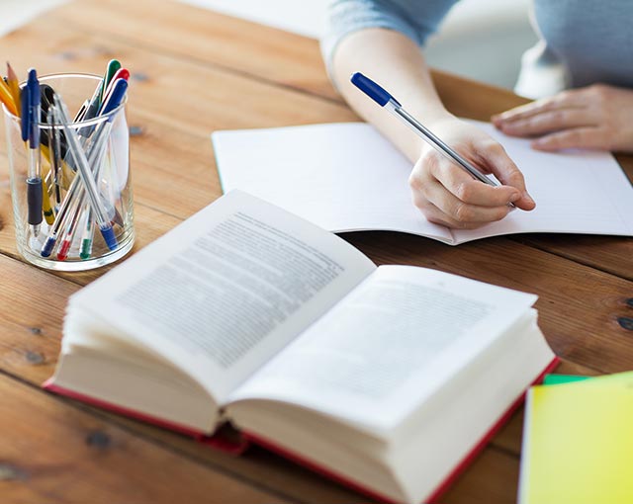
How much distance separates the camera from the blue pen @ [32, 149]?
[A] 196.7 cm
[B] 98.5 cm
[B] 98.5 cm
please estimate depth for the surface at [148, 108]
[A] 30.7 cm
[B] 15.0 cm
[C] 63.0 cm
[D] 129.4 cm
[D] 129.4 cm
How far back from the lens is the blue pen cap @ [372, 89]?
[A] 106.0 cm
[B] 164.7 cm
[A] 106.0 cm
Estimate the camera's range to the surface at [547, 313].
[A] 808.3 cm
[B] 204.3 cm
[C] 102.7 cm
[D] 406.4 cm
[C] 102.7 cm
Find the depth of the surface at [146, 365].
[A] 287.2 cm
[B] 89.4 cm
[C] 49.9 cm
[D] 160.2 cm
[B] 89.4 cm
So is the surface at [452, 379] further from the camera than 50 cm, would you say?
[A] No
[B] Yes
[B] Yes
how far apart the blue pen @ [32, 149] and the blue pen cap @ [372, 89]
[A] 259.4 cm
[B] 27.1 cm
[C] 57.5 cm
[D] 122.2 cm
[B] 27.1 cm
